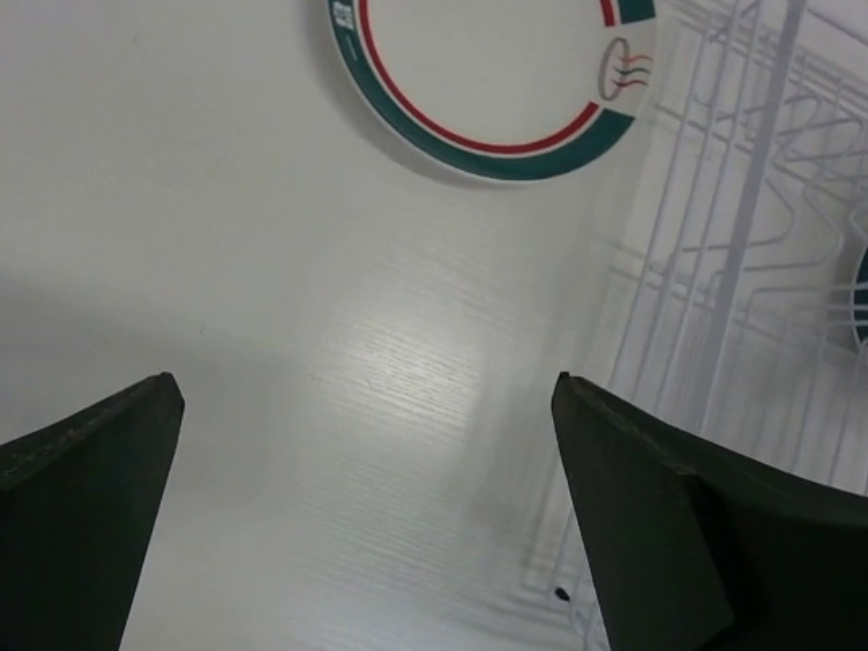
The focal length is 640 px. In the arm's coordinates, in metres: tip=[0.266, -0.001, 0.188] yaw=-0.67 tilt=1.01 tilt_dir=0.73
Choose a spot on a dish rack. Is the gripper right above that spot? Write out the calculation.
Dish rack: at (740, 370)
Spot straight below the gripper: (280, 387)
Gap right in the picture ~ 0.286 m
Gap up in the picture ~ 0.009 m
Picture right, in the arm's axes = (cos(yaw), sin(yaw)) = (cos(-0.67), sin(-0.67)) = (0.784, -0.621)
Picture up, in the arm's axes = (-sin(yaw), cos(yaw)) = (0.621, 0.784)
Move = gap right * picture right + gap up * picture up = 0.286 * (0.784, -0.621) + 0.009 * (0.621, 0.784) = (0.230, -0.171) m
Goal = tip + move = (0.266, -0.001) + (0.230, -0.171) = (0.496, -0.172) m
Length of the move = sqrt(0.230**2 + (-0.171)**2) = 0.287 m
Lined up (within 0.02 m)? 0.287 >= 0.02, so no
